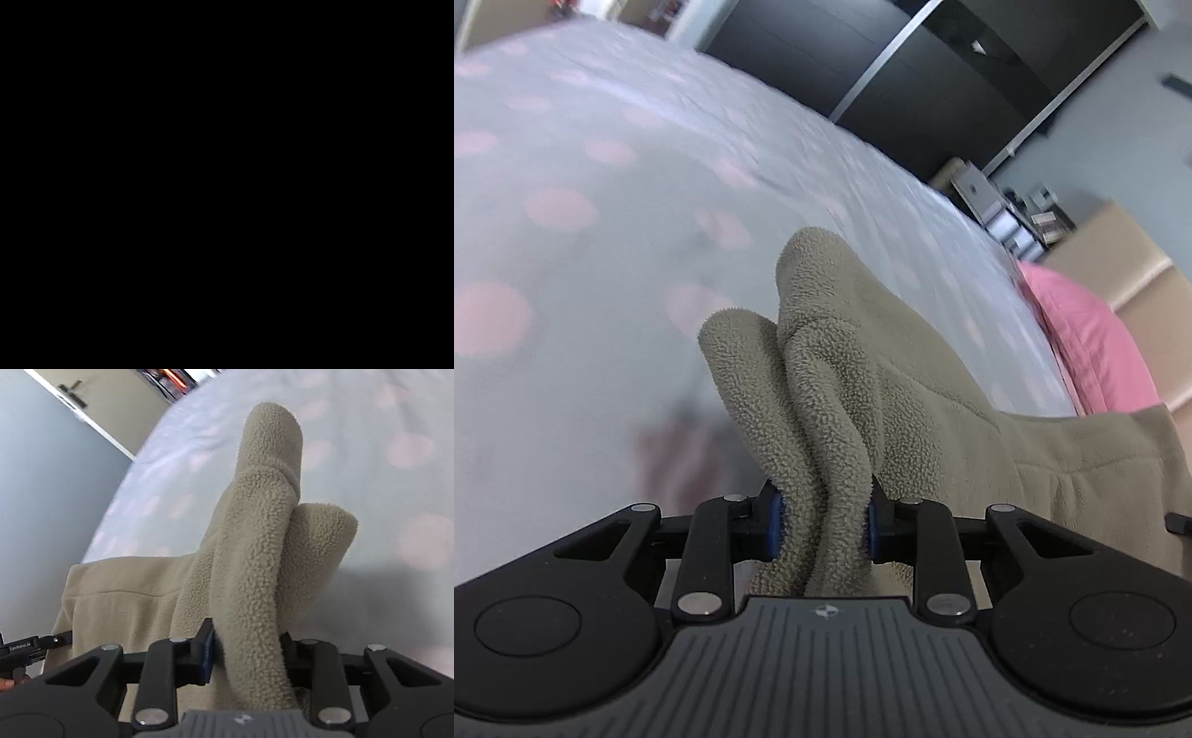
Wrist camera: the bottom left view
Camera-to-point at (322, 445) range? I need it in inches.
~18.9 inches
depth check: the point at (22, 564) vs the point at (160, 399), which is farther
The point at (160, 399)
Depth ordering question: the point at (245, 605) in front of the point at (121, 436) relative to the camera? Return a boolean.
True
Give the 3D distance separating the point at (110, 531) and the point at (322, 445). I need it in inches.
~28.8 inches
